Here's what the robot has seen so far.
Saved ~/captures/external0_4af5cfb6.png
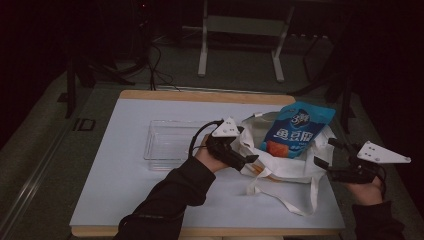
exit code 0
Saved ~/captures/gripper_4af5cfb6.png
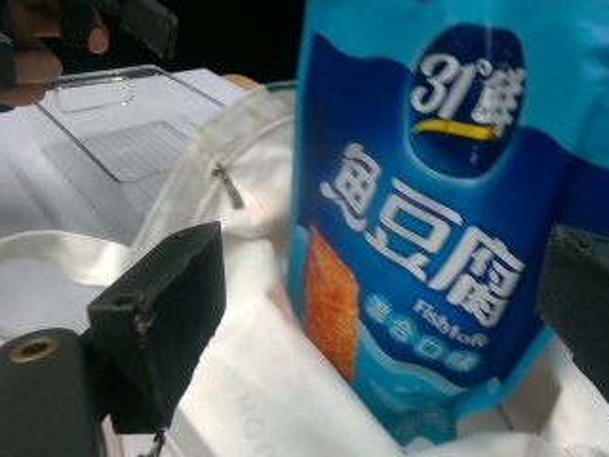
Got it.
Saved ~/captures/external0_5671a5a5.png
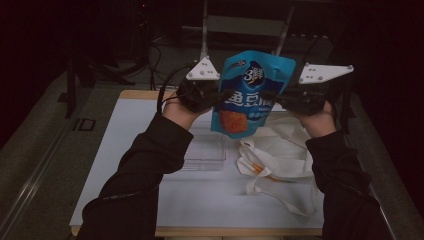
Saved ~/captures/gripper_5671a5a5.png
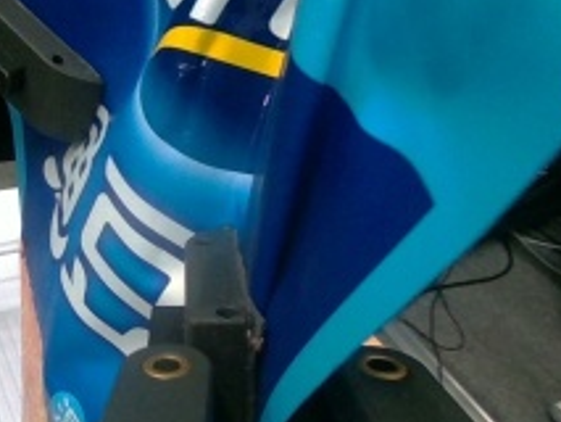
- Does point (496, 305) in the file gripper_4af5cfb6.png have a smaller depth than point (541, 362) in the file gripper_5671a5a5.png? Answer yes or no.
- yes
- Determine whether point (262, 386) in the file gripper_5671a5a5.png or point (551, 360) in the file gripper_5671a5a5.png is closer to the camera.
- point (262, 386) in the file gripper_5671a5a5.png
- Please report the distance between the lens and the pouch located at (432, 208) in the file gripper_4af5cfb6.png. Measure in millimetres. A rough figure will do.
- ~177 mm
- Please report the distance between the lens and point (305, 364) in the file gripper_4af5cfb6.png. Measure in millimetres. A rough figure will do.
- ~210 mm
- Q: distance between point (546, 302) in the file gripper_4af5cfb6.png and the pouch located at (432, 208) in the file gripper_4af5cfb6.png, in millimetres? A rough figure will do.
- ~91 mm
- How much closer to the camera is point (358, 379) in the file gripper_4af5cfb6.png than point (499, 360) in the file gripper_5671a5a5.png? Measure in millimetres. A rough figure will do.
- 1334 mm
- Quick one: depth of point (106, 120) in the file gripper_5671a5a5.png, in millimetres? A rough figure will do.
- ~134 mm
